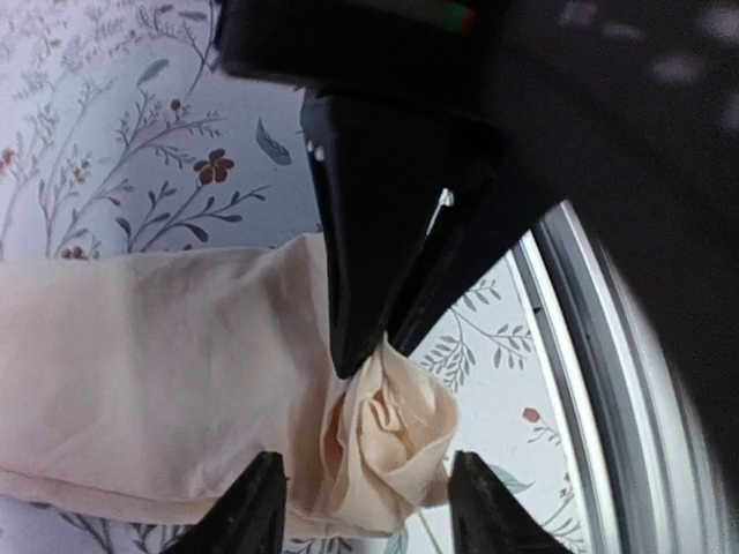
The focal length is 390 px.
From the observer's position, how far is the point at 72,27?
0.18 meters

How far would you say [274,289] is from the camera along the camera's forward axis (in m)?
0.14

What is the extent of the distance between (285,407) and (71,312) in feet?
0.30

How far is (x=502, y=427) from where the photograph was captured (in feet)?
0.46

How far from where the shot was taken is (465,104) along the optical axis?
6.0cm

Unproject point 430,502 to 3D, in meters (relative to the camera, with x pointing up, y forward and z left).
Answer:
(-0.064, 0.095, -0.018)

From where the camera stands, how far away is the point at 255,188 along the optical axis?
158 millimetres

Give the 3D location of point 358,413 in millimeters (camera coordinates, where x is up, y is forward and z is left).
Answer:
(-38, 101, 2)

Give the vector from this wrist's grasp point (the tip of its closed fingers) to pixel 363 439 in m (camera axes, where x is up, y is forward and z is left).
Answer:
(0.008, 0.004, 0.001)

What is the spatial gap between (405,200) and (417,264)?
0.03m

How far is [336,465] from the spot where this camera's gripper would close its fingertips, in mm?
17

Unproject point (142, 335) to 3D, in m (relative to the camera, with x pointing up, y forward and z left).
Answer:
(-0.023, 0.126, 0.081)

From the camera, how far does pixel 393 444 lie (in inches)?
3.90

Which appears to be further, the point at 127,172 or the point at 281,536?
the point at 127,172

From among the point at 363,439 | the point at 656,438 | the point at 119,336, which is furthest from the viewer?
the point at 656,438

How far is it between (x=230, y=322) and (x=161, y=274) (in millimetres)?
34

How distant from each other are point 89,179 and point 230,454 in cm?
13.2

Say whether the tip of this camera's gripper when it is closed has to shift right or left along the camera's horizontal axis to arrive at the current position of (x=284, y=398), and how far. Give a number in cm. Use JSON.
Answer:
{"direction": "left", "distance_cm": 2.8}

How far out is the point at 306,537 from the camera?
110mm

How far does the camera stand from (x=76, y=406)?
10.9 cm

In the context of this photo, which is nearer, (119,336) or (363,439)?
(363,439)

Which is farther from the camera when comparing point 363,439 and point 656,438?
point 656,438

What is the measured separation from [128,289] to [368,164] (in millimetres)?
115

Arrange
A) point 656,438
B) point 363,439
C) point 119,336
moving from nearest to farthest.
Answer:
1. point 363,439
2. point 119,336
3. point 656,438

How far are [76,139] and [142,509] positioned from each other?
16.7 centimetres

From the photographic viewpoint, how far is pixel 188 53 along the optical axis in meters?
0.18

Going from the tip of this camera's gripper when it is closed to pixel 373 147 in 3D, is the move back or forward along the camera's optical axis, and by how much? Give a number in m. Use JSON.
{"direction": "back", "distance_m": 0.031}
